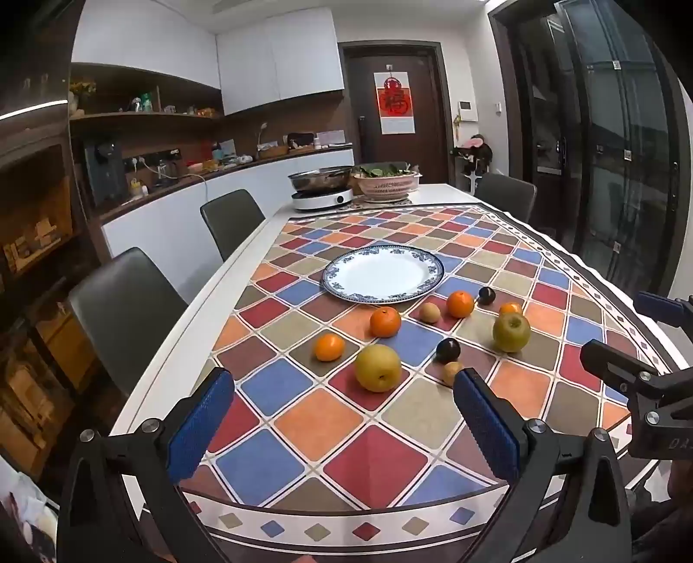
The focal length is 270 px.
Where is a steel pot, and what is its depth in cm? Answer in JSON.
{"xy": [321, 184], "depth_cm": 93.5}
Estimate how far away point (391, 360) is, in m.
0.25
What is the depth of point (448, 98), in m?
1.83
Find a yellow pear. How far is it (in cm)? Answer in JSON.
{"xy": [378, 368], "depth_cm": 24.8}
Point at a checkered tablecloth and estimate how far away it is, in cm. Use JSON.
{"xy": [373, 455], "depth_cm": 20.4}
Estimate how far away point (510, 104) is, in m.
1.33
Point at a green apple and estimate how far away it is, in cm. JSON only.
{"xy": [511, 331], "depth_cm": 25.6}
